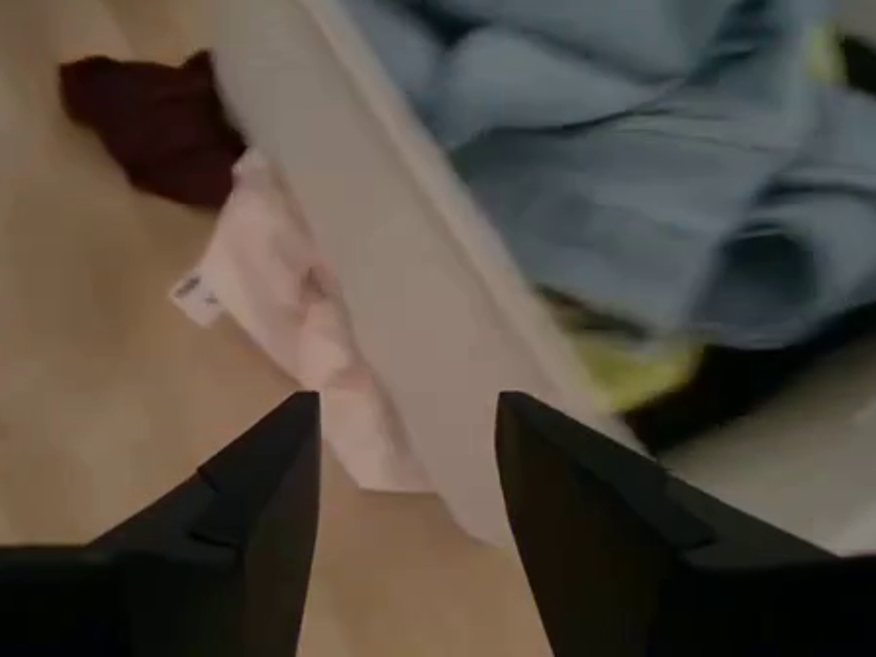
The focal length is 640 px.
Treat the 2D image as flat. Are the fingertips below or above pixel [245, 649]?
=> Above
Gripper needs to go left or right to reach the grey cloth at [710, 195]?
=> Right
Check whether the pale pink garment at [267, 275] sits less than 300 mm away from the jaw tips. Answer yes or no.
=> Yes
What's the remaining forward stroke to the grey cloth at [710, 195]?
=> 119 mm
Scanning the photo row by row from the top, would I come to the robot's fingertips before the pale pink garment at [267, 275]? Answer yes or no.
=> No
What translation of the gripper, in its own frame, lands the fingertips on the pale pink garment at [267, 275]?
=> Left by 54 mm, down by 48 mm, forward by 231 mm
